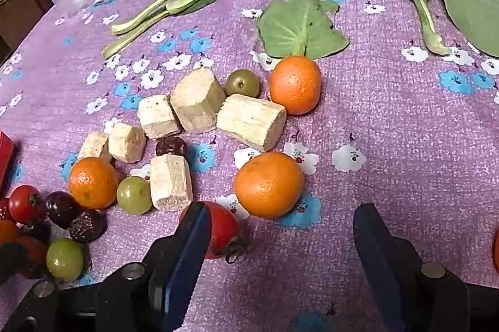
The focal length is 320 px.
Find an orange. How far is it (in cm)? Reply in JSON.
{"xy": [270, 182], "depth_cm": 15.4}
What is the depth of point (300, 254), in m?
0.155
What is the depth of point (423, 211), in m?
0.155
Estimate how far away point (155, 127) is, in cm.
20.5
